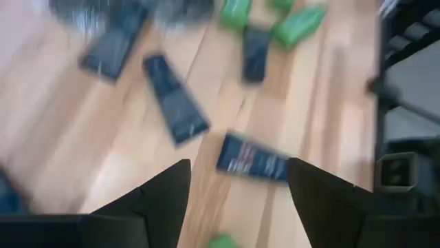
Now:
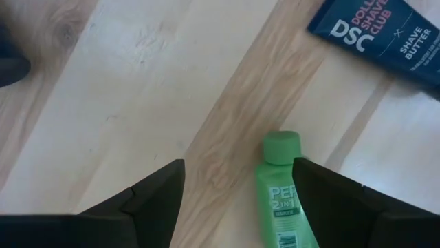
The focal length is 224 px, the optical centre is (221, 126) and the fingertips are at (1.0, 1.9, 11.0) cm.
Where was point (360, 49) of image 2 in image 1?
[247, 171]
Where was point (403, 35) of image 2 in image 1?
[264, 160]
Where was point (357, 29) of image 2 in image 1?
[242, 161]
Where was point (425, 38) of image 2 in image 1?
[275, 160]
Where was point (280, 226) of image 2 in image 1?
out of view
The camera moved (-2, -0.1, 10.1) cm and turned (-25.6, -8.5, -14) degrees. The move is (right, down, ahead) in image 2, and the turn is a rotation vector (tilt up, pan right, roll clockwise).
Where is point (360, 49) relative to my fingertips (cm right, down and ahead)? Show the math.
In image 1: (247, 171)
Lens distortion: small
Corrected for the turn = (247, 171) rotated by (25.6, 8.5, 14) degrees = (282, 79)
Disparity in x = 282 - 360 = -78 px
Pixels from centre = 282 - 221 = 61 px
Depth = (focal length * move right - pixels from centre * move ahead) / disparity = (224 * (-2) - 61 * 10.1) / (-78) = (-448 - 616.1) / (-78) = -1064.1 / (-78) = 13.6 cm
Right of the camera ~ 8.6 cm
Down from the camera ~ -4.7 cm
Offset = (right, down, depth) - fingertips = (8.6, -4.7, 13.6) - (1.0, 1.9, 11.0) = (7.6, -6.6, 2.6) cm
Would the fingertips close on that exact spot? no
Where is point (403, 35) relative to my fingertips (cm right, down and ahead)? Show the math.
In image 1: (264, 160)
Lens distortion: small
Corrected for the turn = (264, 160) rotated by (25.6, 8.5, 14) degrees = (304, 73)
Disparity in x = 304 - 403 = -99 px
Pixels from centre = 304 - 221 = 83 px
Depth = (focal length * move right - pixels from centre * move ahead) / disparity = (224 * (-2) - 83 * 10.1) / (-99) = (-448 - 838.3) / (-99) = -1286.3 / (-99) = 13.0 cm
Right of the camera = (x - centre x) * depth / focal length = (403 - 221) * 13.0 / 224 = 10.6 cm
Down from the camera = (y - centre y) * depth / focal length = (35 - 126) * 13.0 / 224 = -5.3 cm
Offset = (right, down, depth) - fingertips = (10.6, -5.3, 13.0) - (1.0, 1.9, 11.0) = (9.6, -7.2, 2.0) cm
Would the fingertips close on that exact spot? no
